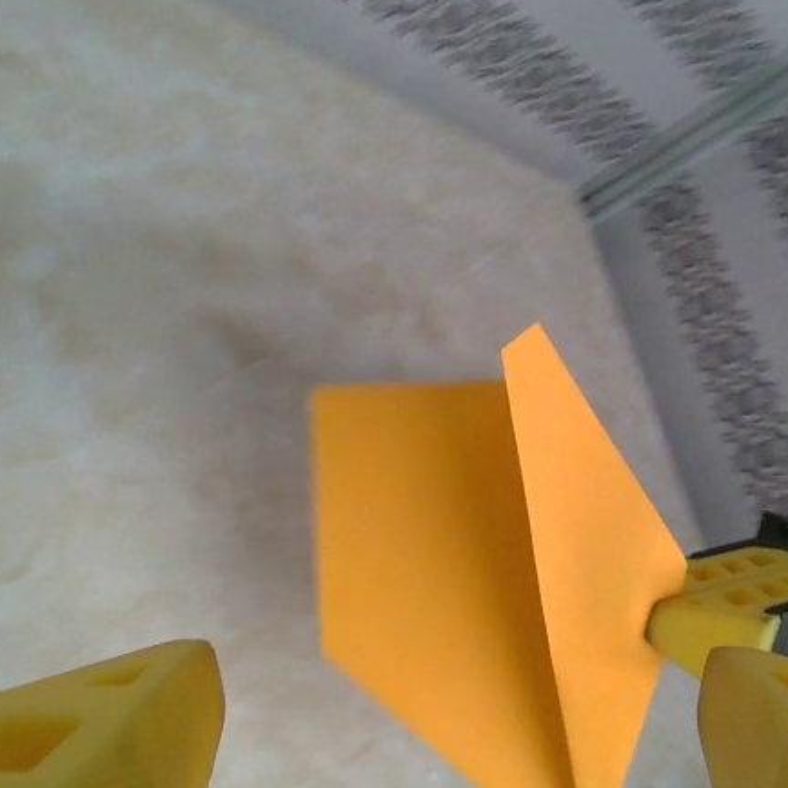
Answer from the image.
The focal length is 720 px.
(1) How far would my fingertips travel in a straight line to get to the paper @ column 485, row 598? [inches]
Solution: 5.9 inches.
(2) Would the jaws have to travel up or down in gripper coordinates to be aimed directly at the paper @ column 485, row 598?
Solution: Down.
